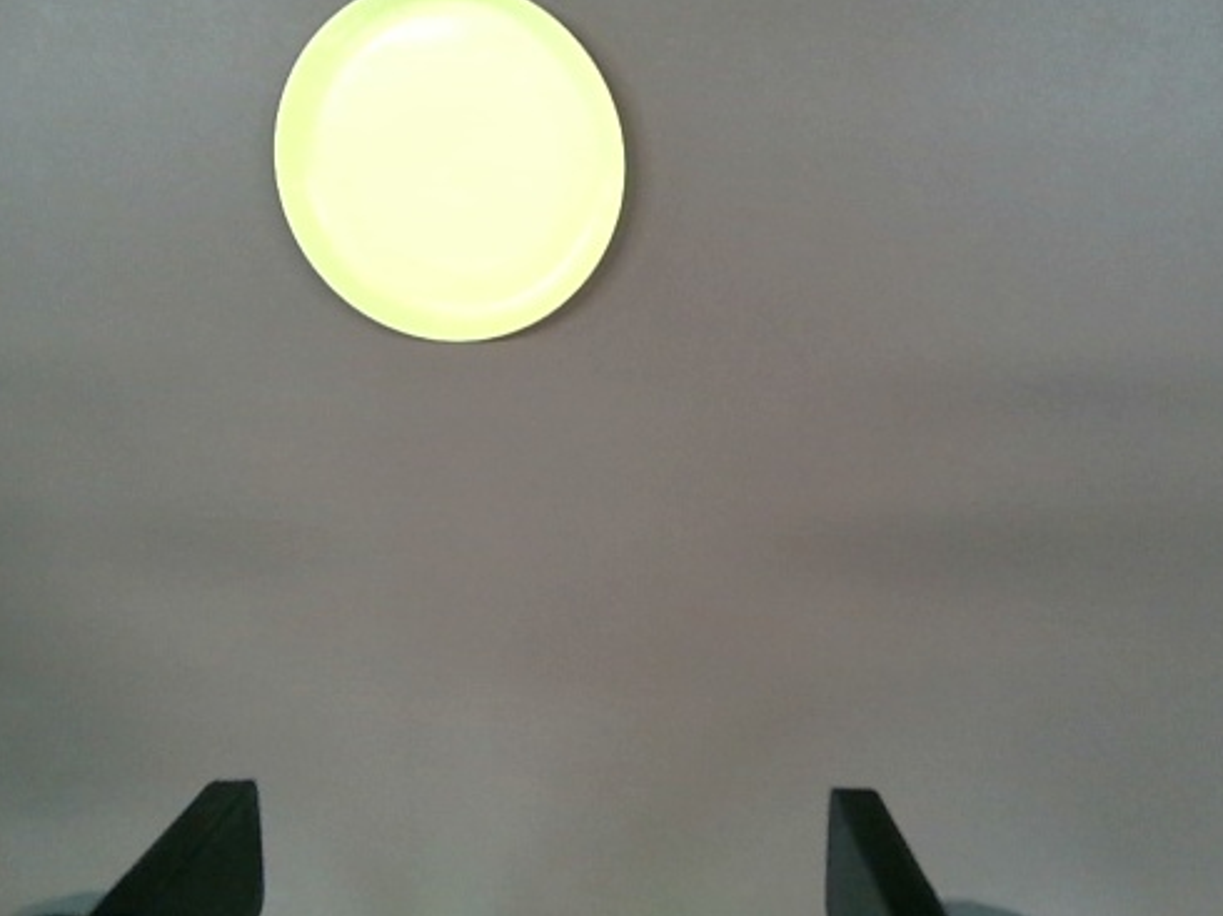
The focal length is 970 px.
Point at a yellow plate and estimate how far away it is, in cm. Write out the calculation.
Position in the image: (448, 138)
Edges: (275, 159), (622, 159)
Size in pixels = 622 - 275 = 347 px
Physical size: about 18.5 cm
Distance from the camera = focal length * physical size / size in pixels = 970 * 18.5 / 347 = 51.7 cm
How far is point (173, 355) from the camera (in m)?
0.560
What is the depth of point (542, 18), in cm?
48.8
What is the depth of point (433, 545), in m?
0.595
